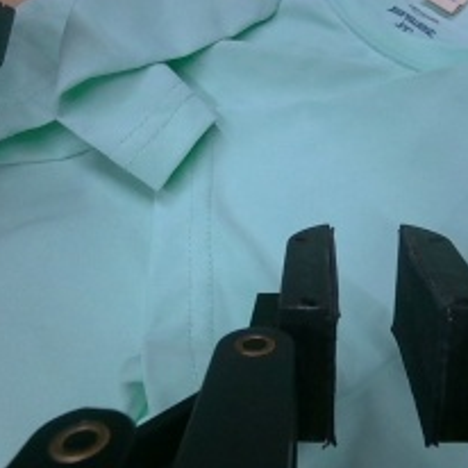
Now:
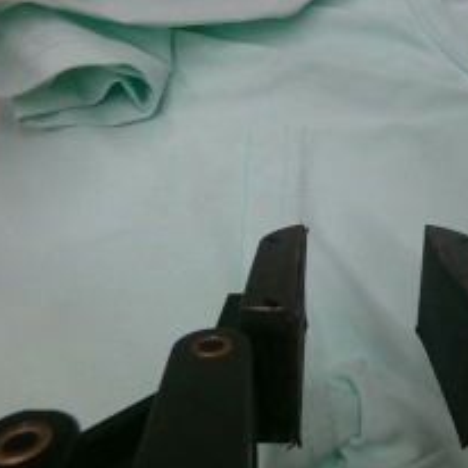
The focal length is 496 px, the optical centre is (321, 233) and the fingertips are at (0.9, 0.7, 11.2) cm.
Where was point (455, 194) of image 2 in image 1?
[365, 165]
